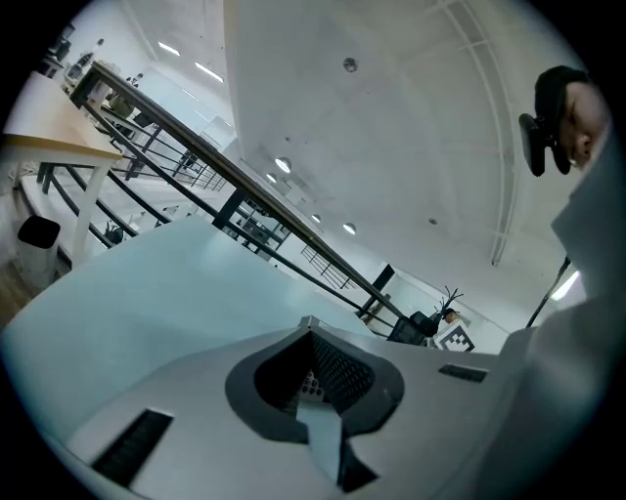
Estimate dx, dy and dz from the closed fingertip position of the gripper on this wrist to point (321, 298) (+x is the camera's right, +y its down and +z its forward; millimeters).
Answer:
(42, 227, 691)

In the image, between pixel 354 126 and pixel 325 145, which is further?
pixel 325 145

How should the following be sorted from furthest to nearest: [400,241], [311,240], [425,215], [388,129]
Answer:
[400,241] → [425,215] → [388,129] → [311,240]

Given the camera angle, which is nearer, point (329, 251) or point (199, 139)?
point (199, 139)

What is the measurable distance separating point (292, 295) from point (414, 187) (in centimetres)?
328.0

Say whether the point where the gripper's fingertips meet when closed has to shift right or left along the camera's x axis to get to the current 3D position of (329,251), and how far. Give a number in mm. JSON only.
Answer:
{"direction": "right", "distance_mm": 96}

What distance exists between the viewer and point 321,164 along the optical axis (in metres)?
3.74

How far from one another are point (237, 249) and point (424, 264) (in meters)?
4.39

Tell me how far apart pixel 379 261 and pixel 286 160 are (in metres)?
4.31

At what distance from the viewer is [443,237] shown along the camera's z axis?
2.90m

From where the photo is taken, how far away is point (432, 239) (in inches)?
122.94

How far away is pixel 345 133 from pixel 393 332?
11.407 feet

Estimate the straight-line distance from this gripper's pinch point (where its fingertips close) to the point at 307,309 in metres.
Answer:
0.46

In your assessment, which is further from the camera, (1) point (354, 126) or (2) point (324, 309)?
(1) point (354, 126)

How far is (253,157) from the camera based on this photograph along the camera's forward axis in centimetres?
468.7

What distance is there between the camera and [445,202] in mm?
2264

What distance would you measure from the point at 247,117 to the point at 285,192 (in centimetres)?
321.9

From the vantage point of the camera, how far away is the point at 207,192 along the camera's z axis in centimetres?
414.3

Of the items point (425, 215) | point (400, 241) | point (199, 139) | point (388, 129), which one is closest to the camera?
point (199, 139)

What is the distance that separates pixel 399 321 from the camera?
1.35m

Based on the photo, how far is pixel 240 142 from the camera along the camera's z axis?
3.63 m

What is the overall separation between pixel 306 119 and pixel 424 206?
3228mm

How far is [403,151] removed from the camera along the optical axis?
2.13 meters

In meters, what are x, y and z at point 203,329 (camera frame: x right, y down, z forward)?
(-0.158, 0.119, 0.171)

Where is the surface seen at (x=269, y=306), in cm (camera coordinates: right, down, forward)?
(-11.5, 15.6, 37.4)

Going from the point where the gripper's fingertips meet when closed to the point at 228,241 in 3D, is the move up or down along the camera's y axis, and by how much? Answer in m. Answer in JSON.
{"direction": "up", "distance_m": 0.080}

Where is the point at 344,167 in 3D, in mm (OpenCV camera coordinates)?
(805, -2025, 3365)
